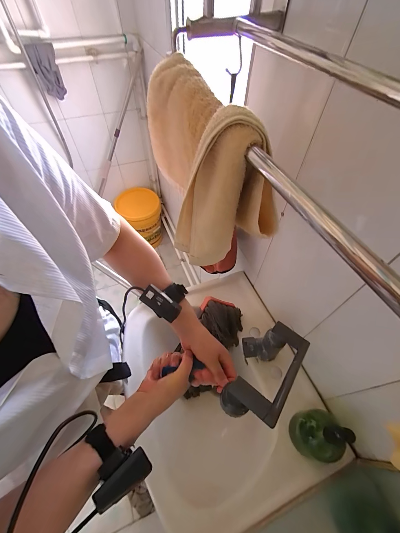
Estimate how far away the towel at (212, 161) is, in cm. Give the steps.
Opposite edges: (175, 53), (223, 259)
Actual span ≈ 29.8 cm
Span in the image = sqrt((223 - 175)^2 + (259 - 53)^2) = 212 px
Focal length ≈ 230 px
Distance from the camera = focal length * actual span / span in the image = 230 * 29.8 / 212 = 32.3 cm
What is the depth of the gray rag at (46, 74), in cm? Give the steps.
Opposite edges: (37, 42), (60, 100)
Actual span ≈ 25.8 cm
Span in the image = sqrt((60 - 37)^2 + (100 - 42)^2) = 62 px
Distance from the camera = focal length * actual span / span in the image = 230 * 25.8 / 62 = 95.7 cm
